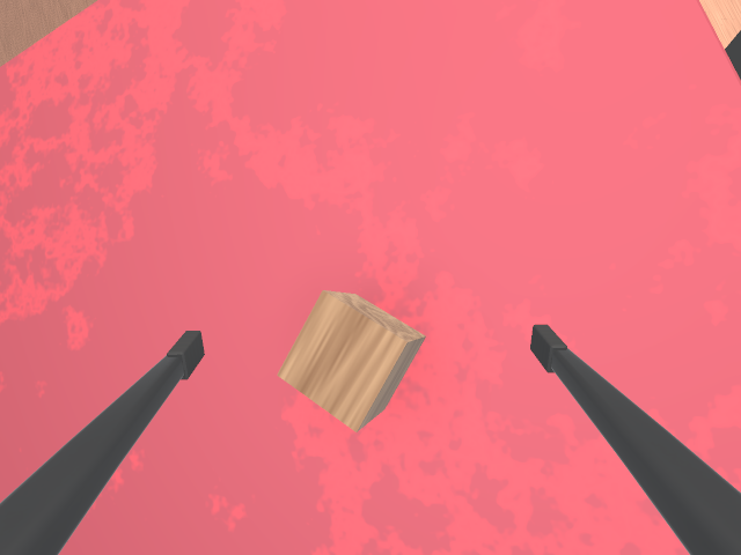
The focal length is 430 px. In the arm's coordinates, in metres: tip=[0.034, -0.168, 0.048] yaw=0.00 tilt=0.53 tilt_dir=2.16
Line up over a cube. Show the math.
Cube: pixel (350, 357)
Spot straight below the gripper: (391, 334)
Offset right in the image: about -0.017 m
Offset up in the image: about -0.009 m
Image right, in the arm's axes = (cos(yaw), sin(yaw)) = (cos(0.00), sin(0.00)) = (1.000, 0.000)
Image up, in the arm's axes = (-sin(yaw), cos(yaw)) = (0.000, 1.000)
Move = offset right * image right + offset up * image up = -0.017 * (1.000, 0.000) + (-0.009) * (0.000, 1.000) = (-0.017, -0.009) m
Target = tip + move = (0.034, -0.168) + (-0.017, -0.009) = (0.017, -0.177) m
Length of the move = sqrt((-0.017)^2 + (-0.009)^2) = 0.019 m
Lined up to begin with (within 0.02 m)? 0.019 < 0.02, so yes
